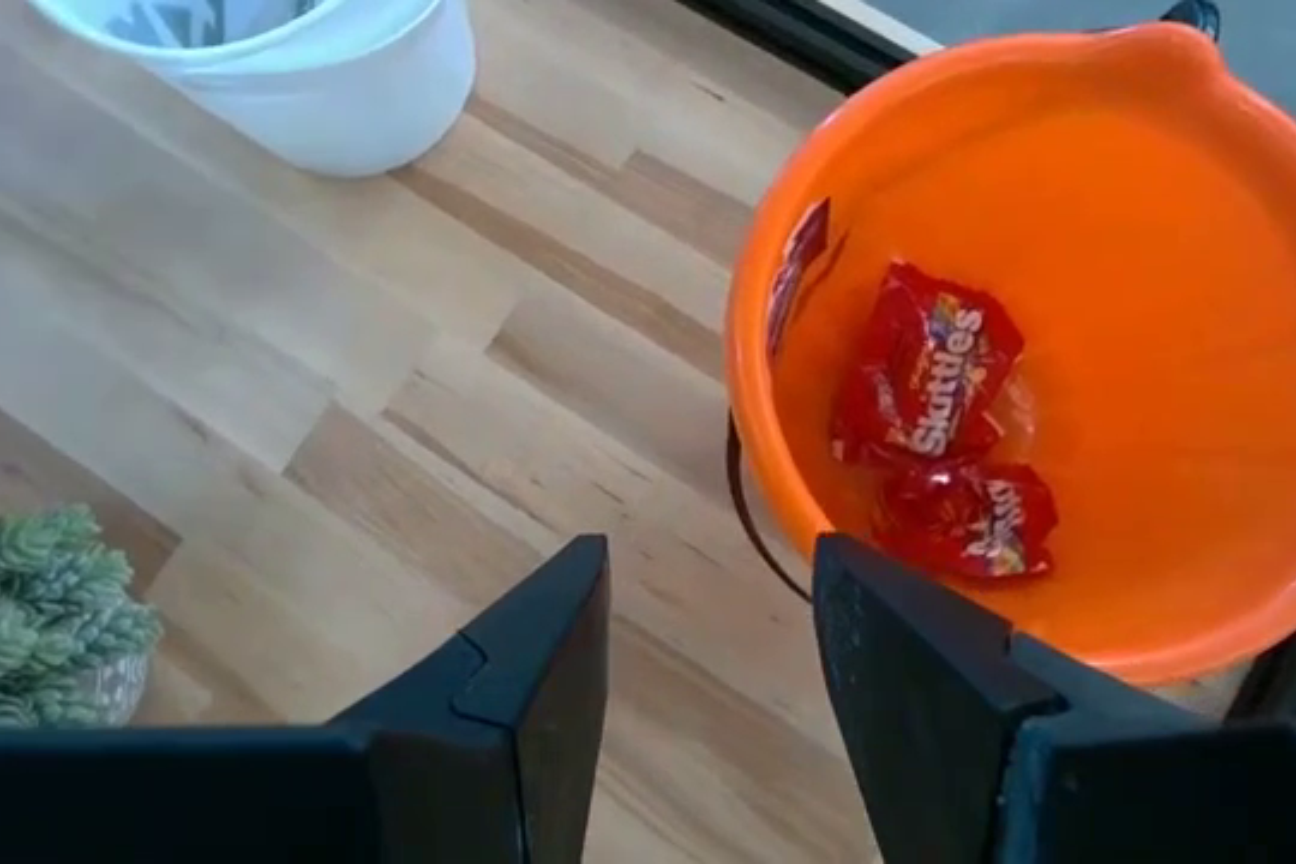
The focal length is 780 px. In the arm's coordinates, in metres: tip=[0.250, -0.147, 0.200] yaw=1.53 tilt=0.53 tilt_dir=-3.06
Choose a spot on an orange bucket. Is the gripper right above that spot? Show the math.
Orange bucket: pixel (1210, 361)
Where the gripper would land: (714, 564)
Gap right in the image ≈ 0.153 m
Gap up in the image ≈ 0.061 m
Image right, in the arm's axes = (cos(yaw), sin(yaw)) = (cos(1.53), sin(1.53)) = (0.041, 0.999)
Image up, in the arm's axes = (-sin(yaw), cos(yaw)) = (-0.999, 0.041)
Move = gap right × image right + gap up × image up = 0.153 × (0.041, 0.999) + 0.061 × (-0.999, 0.041) = (-0.055, 0.155) m
Target = tip + move = (0.250, -0.147) + (-0.055, 0.155) = (0.195, 0.008) m
Distance to move = √((-0.055)² + 0.155²) = 0.164 m
Lined up (within 0.02 m)? 0.164 ≥ 0.02, so no
